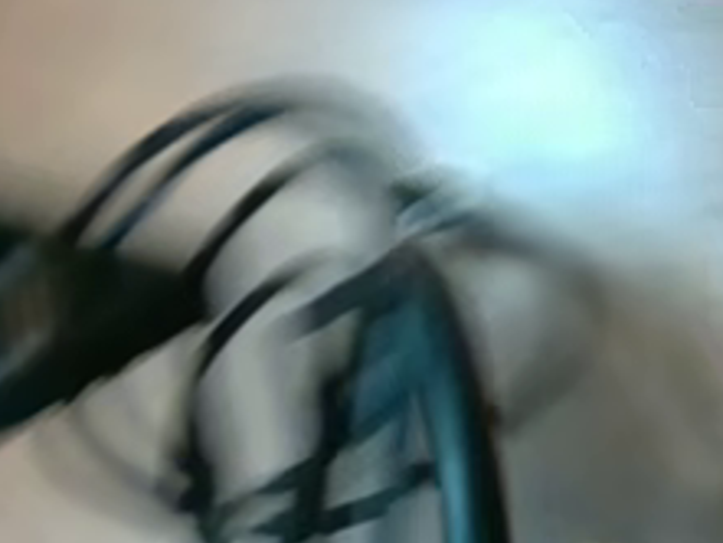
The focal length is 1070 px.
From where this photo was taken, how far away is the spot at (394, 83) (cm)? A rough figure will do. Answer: About 42cm from the camera.
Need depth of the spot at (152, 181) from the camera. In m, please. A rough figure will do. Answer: The camera is 0.50m from the spot at (152, 181).
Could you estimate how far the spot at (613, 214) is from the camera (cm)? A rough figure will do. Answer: It's about 35cm away.
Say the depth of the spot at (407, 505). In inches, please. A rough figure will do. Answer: 15in from the camera.
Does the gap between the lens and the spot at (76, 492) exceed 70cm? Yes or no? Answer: No.
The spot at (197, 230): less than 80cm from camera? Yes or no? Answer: Yes.
